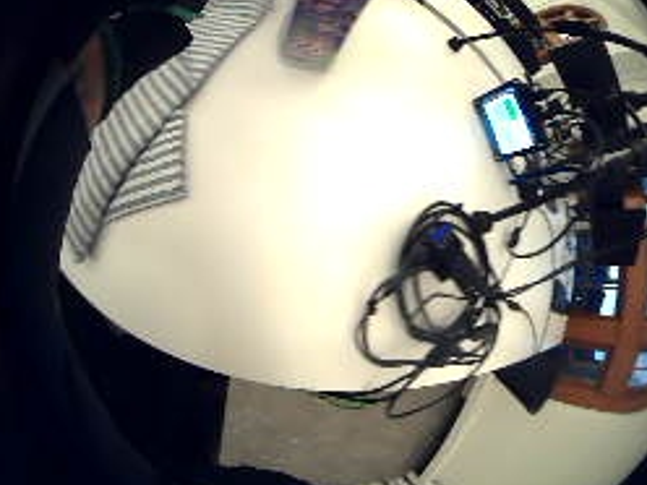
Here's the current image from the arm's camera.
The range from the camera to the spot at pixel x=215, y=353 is 15.4 centimeters.
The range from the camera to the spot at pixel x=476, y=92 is 26.3 centimeters.
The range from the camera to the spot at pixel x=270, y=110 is 17.0 centimeters.
